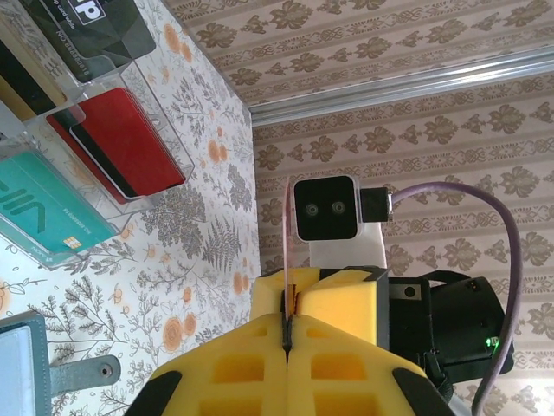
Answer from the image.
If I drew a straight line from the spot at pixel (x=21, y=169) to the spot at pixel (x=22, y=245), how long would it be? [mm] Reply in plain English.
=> Between the spot at pixel (x=21, y=169) and the spot at pixel (x=22, y=245), the distance is 65 mm.
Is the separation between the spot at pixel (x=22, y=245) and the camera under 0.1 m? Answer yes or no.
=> no
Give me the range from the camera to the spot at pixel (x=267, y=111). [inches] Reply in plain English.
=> The camera is separated from the spot at pixel (x=267, y=111) by 33.6 in.
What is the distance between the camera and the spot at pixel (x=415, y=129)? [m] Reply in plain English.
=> From where the picture was taken, the spot at pixel (x=415, y=129) is about 0.774 m away.
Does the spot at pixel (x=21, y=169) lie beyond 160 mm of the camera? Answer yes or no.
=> yes
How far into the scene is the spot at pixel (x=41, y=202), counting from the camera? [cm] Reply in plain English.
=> The range from the camera to the spot at pixel (x=41, y=202) is 22.1 cm.
